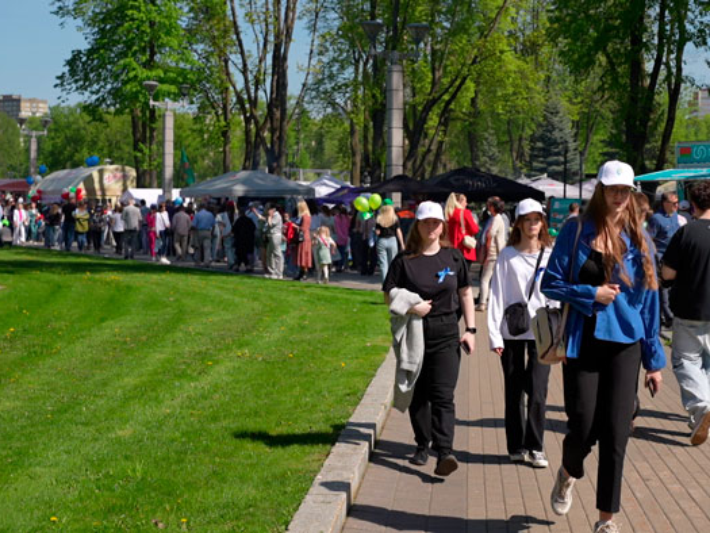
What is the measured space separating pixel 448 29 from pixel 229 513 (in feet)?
112

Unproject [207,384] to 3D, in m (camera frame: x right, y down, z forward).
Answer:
(-1.36, 1.09, 10.93)

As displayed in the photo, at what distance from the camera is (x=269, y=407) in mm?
9582

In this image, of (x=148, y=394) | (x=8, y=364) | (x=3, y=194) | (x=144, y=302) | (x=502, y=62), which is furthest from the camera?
(x=3, y=194)

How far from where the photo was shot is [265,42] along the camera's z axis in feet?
141

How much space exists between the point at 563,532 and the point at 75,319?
40.6ft

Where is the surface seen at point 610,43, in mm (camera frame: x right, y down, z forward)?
(8048, -7007, 36976)

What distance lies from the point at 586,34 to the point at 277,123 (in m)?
11.3

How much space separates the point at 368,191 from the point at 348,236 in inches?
54.2

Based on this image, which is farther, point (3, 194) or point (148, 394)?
point (3, 194)

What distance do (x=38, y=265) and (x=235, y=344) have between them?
56.4ft

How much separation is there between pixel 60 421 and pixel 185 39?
4340cm

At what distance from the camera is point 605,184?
5709mm

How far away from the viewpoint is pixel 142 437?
330 inches

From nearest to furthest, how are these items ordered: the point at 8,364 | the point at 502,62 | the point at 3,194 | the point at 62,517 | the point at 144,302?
the point at 62,517 < the point at 8,364 < the point at 144,302 < the point at 502,62 < the point at 3,194

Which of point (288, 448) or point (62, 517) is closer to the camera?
point (62, 517)

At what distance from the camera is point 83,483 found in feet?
22.9

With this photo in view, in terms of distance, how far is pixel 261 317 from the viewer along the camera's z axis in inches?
705

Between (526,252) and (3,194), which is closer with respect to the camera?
(526,252)

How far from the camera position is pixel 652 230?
49.8 feet

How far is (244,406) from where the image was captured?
31.7 feet

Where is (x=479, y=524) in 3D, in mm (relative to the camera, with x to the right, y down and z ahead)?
(672, 1391, 6360)

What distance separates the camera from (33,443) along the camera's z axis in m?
8.34
